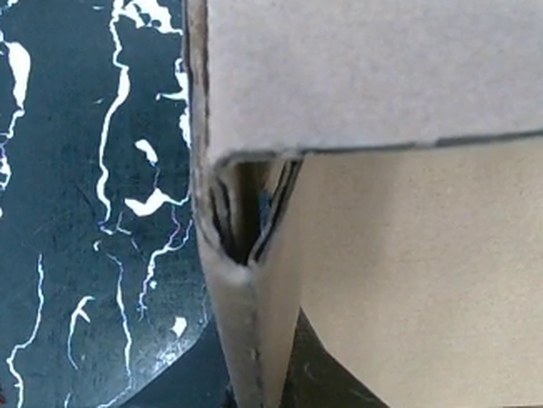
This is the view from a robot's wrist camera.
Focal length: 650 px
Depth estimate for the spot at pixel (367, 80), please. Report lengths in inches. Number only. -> 2.5
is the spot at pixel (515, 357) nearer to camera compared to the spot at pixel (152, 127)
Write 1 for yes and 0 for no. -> 1
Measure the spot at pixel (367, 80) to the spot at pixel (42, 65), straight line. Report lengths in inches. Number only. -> 9.0
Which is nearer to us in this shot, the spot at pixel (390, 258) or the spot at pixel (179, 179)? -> spot at pixel (390, 258)
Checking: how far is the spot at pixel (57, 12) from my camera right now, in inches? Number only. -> 10.4
